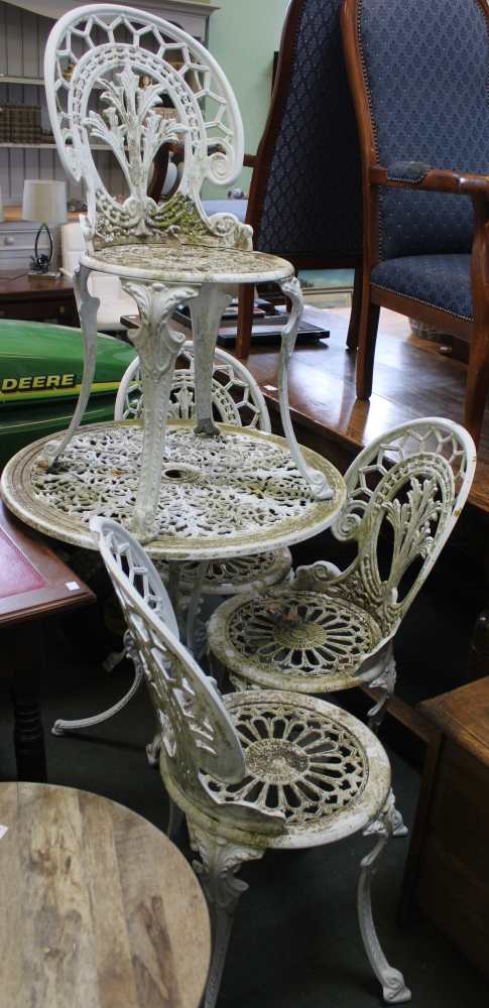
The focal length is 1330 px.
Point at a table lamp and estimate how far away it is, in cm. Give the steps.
Pixel: (44, 215)
Endpoints: (42, 274), (44, 179)
Apparent size = sqrt((44 - 42)^2 + (274 - 179)^2) = 95 px
Physical size ≈ 32.9 cm
Depth = focal length * physical size / apparent size = 1330 * 32.9 / 95 = 460.6 cm
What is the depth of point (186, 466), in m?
2.369
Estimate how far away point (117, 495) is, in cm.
223.4
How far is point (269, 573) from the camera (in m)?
2.514
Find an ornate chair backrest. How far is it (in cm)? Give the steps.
Pixel: (177, 683)
Endpoints: (99, 517), (235, 820)
Apparent size = sqrt((235 - 99)^2 + (820 - 517)^2) = 332 px
Physical size ≈ 45.9 cm
Depth = focal length * physical size / apparent size = 1330 * 45.9 / 332 = 183.9 cm
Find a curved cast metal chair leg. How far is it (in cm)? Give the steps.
Pixel: (282, 391)
Endpoints: (284, 280), (317, 498)
Apparent size = sqrt((317 - 284)^2 + (498 - 280)^2) = 220 px
Physical size ≈ 36.7 cm
Depth = focal length * physical size / apparent size = 1330 * 36.7 / 220 = 221.9 cm
